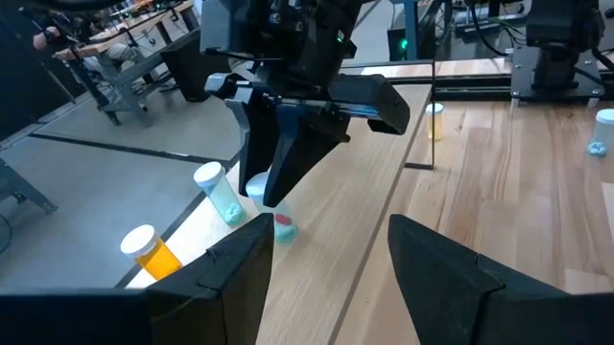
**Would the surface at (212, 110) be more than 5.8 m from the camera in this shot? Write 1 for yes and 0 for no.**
0

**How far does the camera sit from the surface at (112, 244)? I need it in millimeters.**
Roughly 1836 mm.

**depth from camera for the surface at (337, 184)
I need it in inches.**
Estimated at 12.3 in.

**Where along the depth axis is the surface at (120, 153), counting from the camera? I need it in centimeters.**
Roughly 275.3 cm.

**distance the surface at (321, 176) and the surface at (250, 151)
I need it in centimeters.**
About 8.7 cm.

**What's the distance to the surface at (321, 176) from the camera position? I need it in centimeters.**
Roughly 32.8 cm from the viewpoint.

